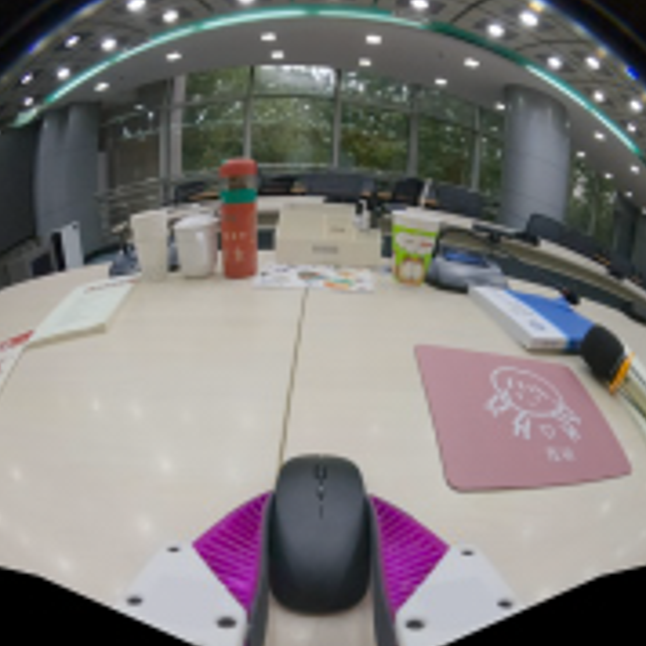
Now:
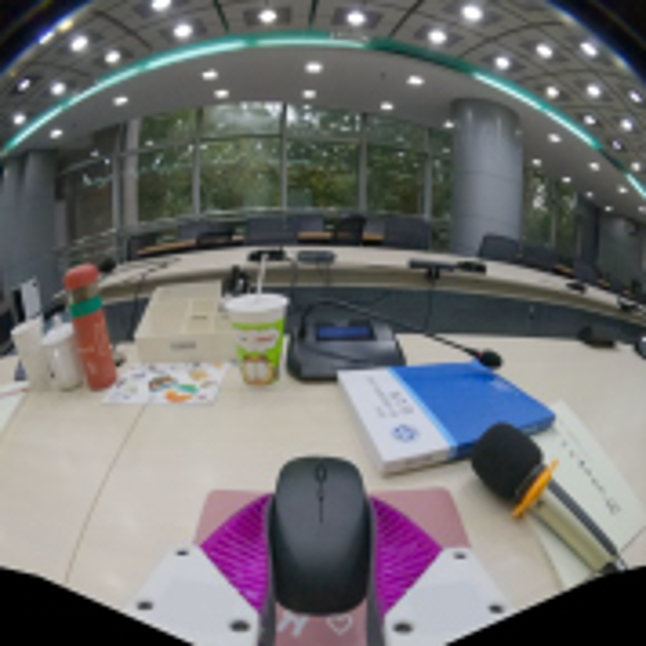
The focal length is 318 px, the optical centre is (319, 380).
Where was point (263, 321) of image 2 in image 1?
[427, 229]
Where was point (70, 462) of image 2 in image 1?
[241, 326]
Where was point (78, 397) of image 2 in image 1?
[213, 283]
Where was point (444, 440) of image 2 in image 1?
[561, 334]
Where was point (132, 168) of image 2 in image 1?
[178, 121]
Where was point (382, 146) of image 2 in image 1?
[431, 118]
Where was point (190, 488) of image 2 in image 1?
[394, 342]
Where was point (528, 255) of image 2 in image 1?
[570, 240]
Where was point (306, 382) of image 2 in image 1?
[443, 290]
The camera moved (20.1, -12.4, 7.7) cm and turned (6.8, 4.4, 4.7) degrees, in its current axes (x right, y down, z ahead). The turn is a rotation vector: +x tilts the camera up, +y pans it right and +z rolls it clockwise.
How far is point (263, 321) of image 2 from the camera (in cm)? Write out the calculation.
Same point in image 1: (427, 229)
Lens distortion: too large to triangulate
Estimated depth ≈ 43.2 cm
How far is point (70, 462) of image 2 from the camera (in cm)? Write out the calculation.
Same point in image 1: (241, 326)
Lens distortion: too large to triangulate
Estimated depth ≈ 31.6 cm
